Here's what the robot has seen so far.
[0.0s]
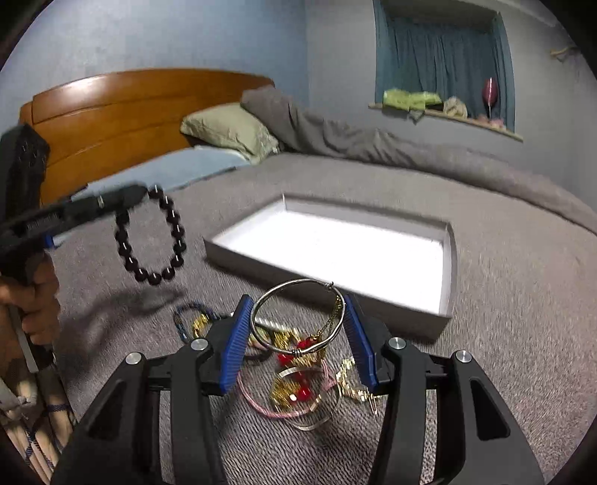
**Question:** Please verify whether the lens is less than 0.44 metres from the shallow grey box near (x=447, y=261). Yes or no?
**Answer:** yes

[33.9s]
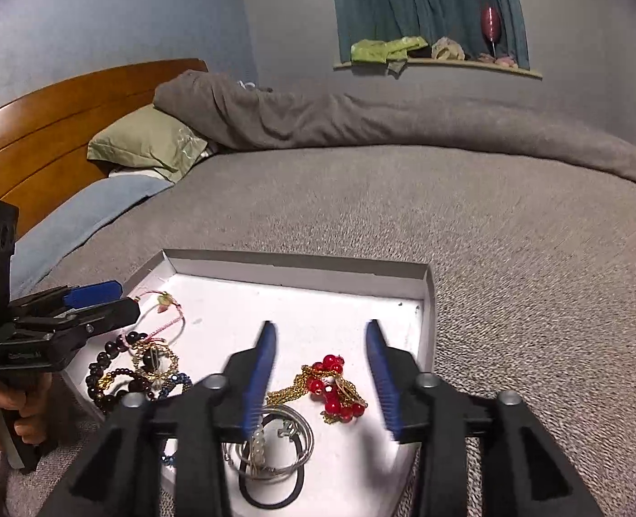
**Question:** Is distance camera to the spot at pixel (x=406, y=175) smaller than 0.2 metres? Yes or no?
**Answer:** no

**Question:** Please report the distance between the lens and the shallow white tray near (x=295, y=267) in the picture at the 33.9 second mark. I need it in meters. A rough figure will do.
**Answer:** 0.23 metres

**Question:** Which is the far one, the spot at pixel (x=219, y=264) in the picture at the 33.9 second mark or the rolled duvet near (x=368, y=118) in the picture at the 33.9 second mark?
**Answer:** the rolled duvet near (x=368, y=118) in the picture at the 33.9 second mark

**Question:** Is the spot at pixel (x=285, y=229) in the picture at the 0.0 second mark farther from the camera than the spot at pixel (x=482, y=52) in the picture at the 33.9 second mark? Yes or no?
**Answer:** no

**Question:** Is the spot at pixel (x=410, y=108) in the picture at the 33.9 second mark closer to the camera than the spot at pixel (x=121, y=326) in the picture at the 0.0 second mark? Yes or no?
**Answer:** no

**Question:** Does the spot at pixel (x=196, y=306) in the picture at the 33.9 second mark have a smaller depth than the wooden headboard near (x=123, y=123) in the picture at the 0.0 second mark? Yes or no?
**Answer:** yes

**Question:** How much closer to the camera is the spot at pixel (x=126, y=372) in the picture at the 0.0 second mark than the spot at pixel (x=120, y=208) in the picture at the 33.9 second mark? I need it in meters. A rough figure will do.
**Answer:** 0.53 metres

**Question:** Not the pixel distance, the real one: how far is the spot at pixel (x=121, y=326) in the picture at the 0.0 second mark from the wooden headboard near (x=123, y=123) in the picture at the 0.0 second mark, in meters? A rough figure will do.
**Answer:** 0.98 metres

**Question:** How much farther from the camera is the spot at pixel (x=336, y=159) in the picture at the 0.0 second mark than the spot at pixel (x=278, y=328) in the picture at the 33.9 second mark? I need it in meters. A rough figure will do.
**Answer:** 0.69 metres

